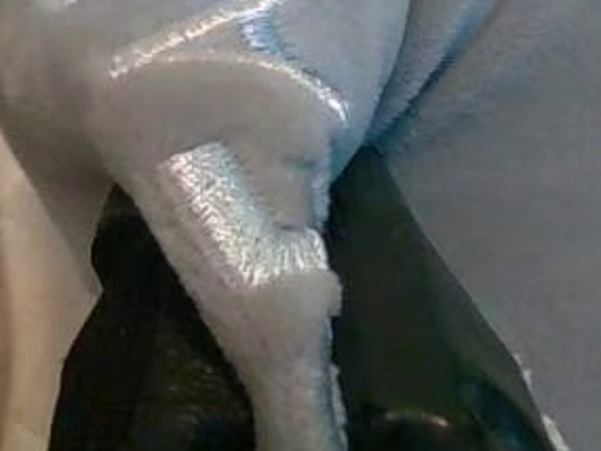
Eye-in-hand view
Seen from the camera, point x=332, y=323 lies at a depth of 2.5 inches.
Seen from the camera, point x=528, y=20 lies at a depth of 4.2 inches.
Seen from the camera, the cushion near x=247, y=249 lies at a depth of 2.5 inches.
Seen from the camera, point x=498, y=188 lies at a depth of 4.2 inches.
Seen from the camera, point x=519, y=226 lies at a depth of 4.1 inches.
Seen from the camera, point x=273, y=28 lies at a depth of 3.1 inches.
